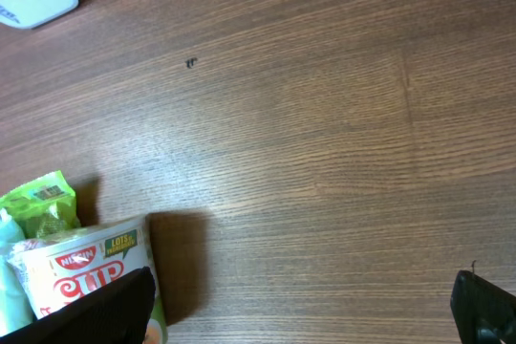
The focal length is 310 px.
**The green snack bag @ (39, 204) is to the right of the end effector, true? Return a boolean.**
false

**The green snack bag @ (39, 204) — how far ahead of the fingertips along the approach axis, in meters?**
approximately 0.158 m

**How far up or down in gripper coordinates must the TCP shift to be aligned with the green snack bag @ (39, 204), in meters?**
0.067 m down

